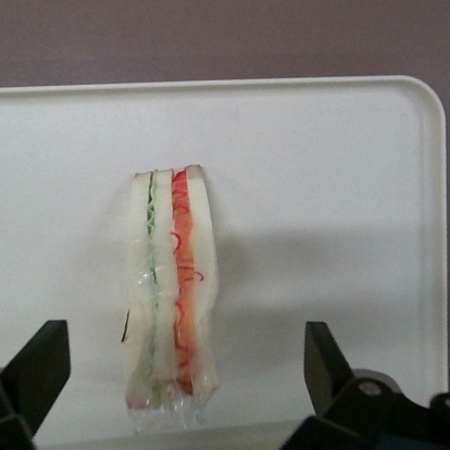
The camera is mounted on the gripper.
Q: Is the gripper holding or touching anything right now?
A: No, the gripper is open and isn't holding anything.
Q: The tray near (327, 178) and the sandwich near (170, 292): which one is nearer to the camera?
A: sandwich
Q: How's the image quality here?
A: Slightly soft, muted lighting
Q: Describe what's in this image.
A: A plastic-wrapped sandwich with green and red-orange fillings lies on a white tray, with two black gripper fingers at the bottom corners.
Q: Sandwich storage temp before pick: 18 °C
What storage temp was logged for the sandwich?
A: 18 °C
